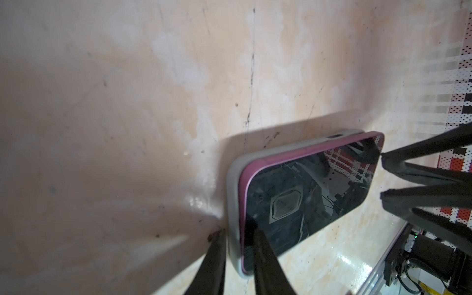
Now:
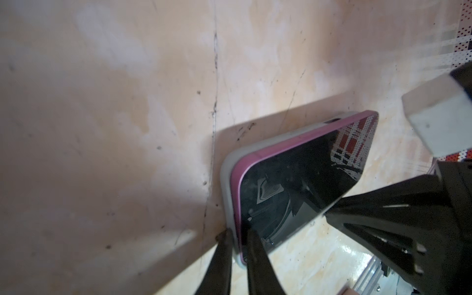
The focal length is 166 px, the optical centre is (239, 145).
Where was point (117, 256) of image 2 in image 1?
[162, 245]
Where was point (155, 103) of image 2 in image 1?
[203, 114]
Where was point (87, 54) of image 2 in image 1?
[157, 73]
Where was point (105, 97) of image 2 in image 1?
[166, 107]
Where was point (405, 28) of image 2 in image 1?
[412, 47]
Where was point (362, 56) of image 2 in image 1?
[373, 73]
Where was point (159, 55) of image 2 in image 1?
[209, 73]
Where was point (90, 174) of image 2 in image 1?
[149, 171]
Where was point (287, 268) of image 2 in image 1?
[298, 269]
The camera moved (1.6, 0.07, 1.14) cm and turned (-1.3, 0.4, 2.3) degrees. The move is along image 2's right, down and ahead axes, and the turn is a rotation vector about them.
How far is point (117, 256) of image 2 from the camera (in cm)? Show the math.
In image 1: (162, 245)
Lens distortion: small, but non-square pixels can throw off triangulation
Depth by eye ~ 7.2 cm
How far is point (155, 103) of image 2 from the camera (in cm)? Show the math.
In image 1: (203, 114)
Lens distortion: small
With the camera's turn undone = (203, 114) rotated by (1.3, -0.4, -2.3) degrees = (200, 112)
Disparity in x = 200 - 155 = 45 px
Pixels from centre = 200 - 239 = -39 px
Depth = (focal length * move right - pixels from centre * move ahead) / disparity = (166 * 1.6 - (-39) * 1.14) / 45 = (265.6 - (-44.46)) / 45 = 310.06 / 45 = 6.9 cm
